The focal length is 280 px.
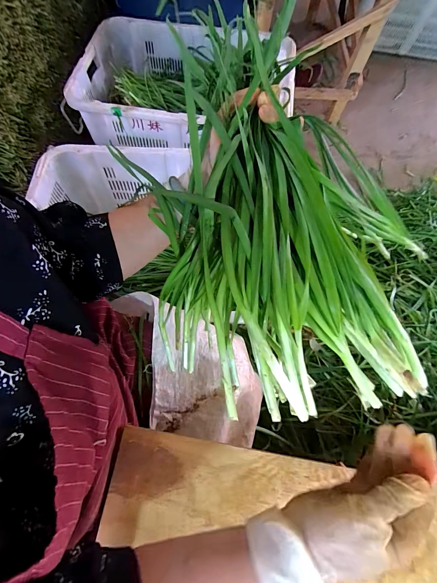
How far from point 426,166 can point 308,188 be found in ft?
4.758

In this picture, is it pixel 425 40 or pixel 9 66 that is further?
pixel 425 40

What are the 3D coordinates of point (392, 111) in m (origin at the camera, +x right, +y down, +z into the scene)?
(0.861, -0.907, 1.411)

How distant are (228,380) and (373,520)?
0.140 metres

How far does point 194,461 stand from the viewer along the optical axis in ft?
1.122

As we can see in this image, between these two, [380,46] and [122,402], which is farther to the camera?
[380,46]

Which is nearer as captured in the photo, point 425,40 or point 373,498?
point 373,498

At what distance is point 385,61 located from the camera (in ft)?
5.094

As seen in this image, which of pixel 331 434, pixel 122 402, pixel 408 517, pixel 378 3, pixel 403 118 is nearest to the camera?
pixel 408 517

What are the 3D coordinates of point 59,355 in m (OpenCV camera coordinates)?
(-0.137, 0.054, 0.228)

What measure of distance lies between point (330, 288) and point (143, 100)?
39.15 inches

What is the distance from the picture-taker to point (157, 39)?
964 mm

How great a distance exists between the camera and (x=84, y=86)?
85.7 centimetres

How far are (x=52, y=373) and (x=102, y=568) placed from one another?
164 mm

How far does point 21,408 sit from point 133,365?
0.204 meters

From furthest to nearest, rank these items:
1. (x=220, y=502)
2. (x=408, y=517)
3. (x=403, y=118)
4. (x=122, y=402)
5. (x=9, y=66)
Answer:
(x=403, y=118), (x=9, y=66), (x=122, y=402), (x=220, y=502), (x=408, y=517)

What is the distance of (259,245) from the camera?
22.0cm

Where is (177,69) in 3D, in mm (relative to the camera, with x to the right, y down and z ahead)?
(-173, -895, 1065)

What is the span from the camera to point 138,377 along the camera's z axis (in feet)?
1.302

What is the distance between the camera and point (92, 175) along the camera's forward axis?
0.771 metres

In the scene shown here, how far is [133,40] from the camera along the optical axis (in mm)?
974

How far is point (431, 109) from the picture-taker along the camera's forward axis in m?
1.425
